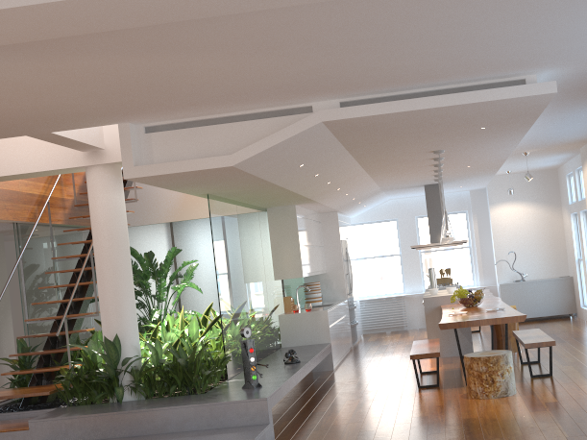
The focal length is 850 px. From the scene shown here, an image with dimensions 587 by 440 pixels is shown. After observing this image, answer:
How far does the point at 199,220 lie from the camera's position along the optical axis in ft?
40.8

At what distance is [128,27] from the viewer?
4079 millimetres

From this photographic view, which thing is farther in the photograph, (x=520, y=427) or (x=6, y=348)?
(x=6, y=348)

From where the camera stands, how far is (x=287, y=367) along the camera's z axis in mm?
9122

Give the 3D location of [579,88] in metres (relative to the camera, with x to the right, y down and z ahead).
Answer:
(2.49, -1.14, 7.29)

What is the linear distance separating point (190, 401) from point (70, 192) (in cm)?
459

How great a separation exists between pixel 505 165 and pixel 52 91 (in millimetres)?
9531

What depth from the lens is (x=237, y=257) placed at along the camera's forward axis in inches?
380

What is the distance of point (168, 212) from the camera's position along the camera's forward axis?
12419 mm

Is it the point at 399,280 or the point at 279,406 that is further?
the point at 399,280

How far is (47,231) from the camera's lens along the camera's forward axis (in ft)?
34.9

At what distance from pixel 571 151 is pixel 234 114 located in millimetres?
7261

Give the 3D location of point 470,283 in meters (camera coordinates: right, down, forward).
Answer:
(3.40, 1.23, 16.18)

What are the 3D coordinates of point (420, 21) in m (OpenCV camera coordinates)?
(0.70, -1.10, 4.72)

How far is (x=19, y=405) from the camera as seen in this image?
855 cm

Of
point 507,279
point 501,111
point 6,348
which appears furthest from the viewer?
point 507,279

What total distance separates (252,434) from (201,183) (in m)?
2.33

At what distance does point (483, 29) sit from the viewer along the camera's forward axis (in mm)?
5003

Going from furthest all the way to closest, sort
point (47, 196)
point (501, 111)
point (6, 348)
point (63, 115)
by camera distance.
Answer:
1. point (6, 348)
2. point (47, 196)
3. point (501, 111)
4. point (63, 115)

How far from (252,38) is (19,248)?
19.7ft

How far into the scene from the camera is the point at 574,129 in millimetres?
9970

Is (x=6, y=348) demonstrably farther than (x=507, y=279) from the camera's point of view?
No

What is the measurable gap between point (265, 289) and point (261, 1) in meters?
7.33
